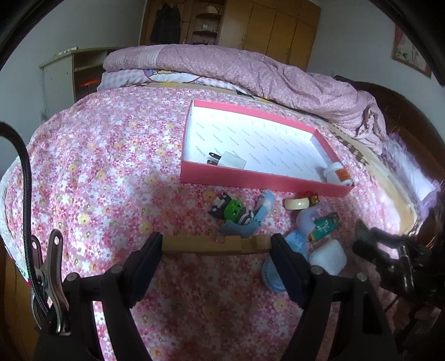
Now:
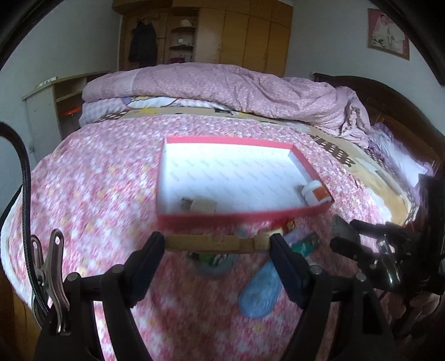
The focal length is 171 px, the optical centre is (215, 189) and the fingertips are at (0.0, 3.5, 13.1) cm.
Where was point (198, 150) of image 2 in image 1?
[225, 118]
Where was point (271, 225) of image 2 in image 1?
[296, 196]
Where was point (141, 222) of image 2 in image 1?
[160, 174]
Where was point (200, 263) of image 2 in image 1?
[224, 221]
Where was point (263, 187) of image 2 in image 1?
[288, 161]
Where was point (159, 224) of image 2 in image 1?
[182, 174]
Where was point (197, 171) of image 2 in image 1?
[223, 135]
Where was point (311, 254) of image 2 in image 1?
[332, 233]
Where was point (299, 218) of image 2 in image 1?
[321, 196]
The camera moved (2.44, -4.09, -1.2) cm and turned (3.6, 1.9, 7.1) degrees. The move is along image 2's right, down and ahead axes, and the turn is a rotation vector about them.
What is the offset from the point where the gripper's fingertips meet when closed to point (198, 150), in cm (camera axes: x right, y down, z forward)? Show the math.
In image 1: (225, 118)
Lens distortion: too large to triangulate
Depth ≈ 32.4 cm
Right of the camera ≈ -3.1 cm
Down from the camera ≈ -7.6 cm
Offset = (right, down, depth) - fingertips = (-3.1, -7.6, 32.4) - (0.0, 3.5, 13.1) = (-3.1, -11.1, 19.3) cm
Is that point where the fingertips would close? no
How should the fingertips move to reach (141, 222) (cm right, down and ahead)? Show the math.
In image 1: (160, 174)
Lens distortion: too large to triangulate
Depth ≈ 20.6 cm
Right of the camera ≈ -9.7 cm
Down from the camera ≈ 4.3 cm
Offset = (right, down, depth) - fingertips = (-9.7, 4.3, 20.6) - (0.0, 3.5, 13.1) = (-9.7, 0.8, 7.5) cm
Is that point where the fingertips would close? no
